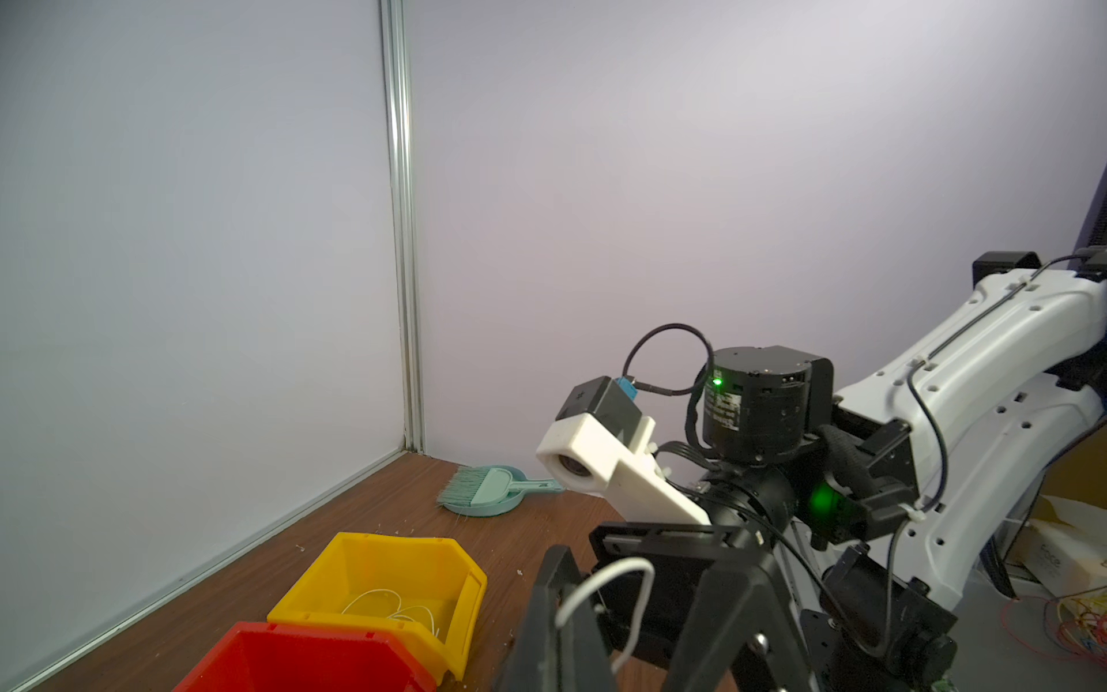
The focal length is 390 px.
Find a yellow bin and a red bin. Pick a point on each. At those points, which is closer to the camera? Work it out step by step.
Yellow bin: pixel (375, 575), depth ≈ 47.3 cm
Red bin: pixel (263, 657), depth ≈ 34.6 cm
Compare the depths: 34.6 < 47.3
Answer: red bin
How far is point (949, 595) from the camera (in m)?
0.32
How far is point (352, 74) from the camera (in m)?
0.62
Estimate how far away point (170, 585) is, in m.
0.49
